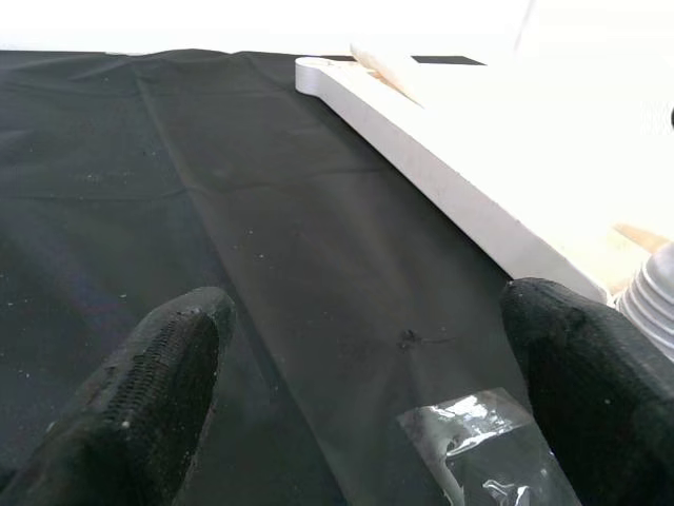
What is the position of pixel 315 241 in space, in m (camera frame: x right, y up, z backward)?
(-0.015, 0.005, -0.242)

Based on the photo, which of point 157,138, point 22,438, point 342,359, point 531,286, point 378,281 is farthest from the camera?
point 157,138

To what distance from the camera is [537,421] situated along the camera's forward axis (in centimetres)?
8.4

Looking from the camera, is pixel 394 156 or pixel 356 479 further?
pixel 394 156

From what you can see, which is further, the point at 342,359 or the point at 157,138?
the point at 157,138

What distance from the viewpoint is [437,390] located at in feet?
0.562

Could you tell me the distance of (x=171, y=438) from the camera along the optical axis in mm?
67

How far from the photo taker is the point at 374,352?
0.184 m

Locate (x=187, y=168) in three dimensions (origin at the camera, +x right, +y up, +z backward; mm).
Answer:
(-106, 57, -293)

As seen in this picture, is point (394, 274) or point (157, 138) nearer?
point (394, 274)

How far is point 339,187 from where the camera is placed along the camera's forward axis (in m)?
0.296

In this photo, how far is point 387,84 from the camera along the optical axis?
42.5cm

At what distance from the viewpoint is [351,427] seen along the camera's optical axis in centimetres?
15.4

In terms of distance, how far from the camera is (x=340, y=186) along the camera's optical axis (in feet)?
0.976

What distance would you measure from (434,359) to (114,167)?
239 millimetres

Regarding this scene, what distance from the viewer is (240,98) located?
0.422m

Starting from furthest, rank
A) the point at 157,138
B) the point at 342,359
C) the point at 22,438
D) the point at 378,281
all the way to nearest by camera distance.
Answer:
1. the point at 157,138
2. the point at 378,281
3. the point at 342,359
4. the point at 22,438

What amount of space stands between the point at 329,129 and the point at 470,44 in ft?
1.869

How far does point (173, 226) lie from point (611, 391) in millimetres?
220

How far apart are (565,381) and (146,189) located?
256mm

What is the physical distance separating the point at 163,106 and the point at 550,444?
40.1 cm

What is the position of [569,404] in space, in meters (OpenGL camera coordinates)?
(0.039, -0.026, -0.073)

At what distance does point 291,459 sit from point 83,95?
392 mm
